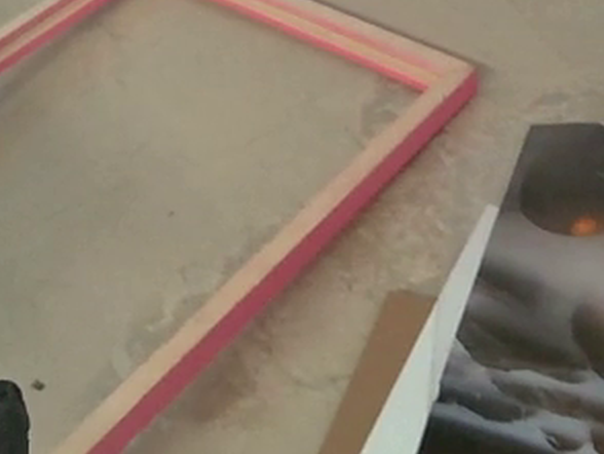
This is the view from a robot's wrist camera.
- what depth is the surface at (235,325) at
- Around 43.6 cm.
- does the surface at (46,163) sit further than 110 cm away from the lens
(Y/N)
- N.
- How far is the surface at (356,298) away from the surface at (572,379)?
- Around 11.8 cm.
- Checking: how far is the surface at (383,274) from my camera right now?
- Around 43.8 cm.
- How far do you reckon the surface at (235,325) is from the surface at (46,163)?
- Around 21.2 cm.
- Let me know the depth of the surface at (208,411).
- Around 42.0 cm.
